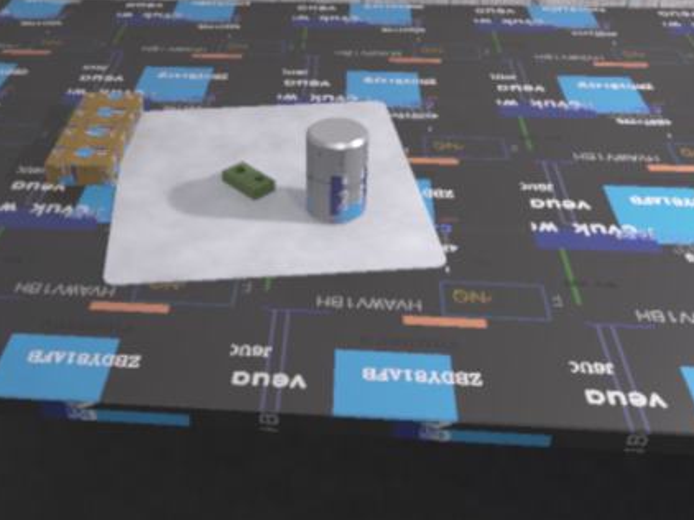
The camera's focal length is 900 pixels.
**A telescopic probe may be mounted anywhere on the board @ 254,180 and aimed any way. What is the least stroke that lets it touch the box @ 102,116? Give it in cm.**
Approx. 14.4 cm

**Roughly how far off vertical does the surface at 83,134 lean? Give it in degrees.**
Approx. 90 deg

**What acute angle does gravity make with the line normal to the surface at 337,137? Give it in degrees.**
Approx. 2 deg

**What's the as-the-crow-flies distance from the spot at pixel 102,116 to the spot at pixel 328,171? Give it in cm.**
Approx. 39.0 cm

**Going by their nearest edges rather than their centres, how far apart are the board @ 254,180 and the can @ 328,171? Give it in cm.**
Approx. 4.9 cm

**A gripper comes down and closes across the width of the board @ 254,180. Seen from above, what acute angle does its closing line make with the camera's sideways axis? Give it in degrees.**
Approx. 46 deg

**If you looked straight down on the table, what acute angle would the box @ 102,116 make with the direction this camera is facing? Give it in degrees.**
Approx. 1 deg

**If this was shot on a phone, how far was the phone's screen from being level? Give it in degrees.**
Approx. 54 deg

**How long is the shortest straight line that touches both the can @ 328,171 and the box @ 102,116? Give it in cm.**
Approx. 25.9 cm

